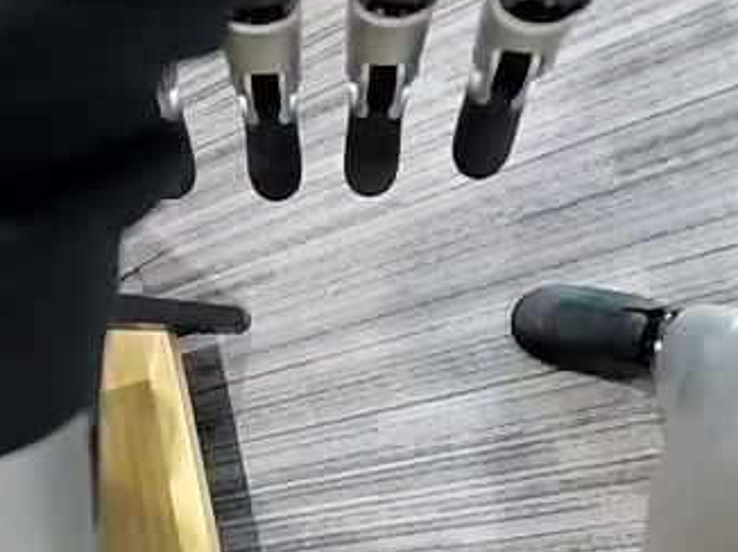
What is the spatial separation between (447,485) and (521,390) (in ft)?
0.341

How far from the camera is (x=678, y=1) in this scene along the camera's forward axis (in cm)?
61.3

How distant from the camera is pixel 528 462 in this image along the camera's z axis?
0.610 m

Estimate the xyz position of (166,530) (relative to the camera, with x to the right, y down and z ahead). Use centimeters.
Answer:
(-17.3, 22.0, 58.0)

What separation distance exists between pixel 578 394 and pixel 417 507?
6.53 inches

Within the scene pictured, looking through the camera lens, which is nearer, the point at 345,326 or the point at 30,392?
the point at 30,392

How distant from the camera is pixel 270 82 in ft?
0.472

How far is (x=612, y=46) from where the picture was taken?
0.624 m

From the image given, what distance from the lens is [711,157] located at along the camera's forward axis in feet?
1.951

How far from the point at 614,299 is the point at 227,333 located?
0.343 meters

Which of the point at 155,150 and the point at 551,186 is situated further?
the point at 551,186

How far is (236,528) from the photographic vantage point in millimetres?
685

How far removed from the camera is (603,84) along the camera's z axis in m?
0.623

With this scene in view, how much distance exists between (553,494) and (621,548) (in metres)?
0.060

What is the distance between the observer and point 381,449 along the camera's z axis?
64.8 cm

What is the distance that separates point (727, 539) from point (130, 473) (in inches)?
20.45

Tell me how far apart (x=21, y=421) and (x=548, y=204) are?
60.2 centimetres

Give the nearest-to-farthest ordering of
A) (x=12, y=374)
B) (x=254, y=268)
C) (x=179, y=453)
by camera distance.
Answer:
1. (x=12, y=374)
2. (x=179, y=453)
3. (x=254, y=268)

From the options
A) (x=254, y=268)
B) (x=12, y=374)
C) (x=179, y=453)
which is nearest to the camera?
(x=12, y=374)

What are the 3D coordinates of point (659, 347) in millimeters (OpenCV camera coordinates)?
(188, 49, 513)

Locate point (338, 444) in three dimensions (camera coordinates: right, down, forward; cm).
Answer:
(-2.8, 15.8, 66.2)

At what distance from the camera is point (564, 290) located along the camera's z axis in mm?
603
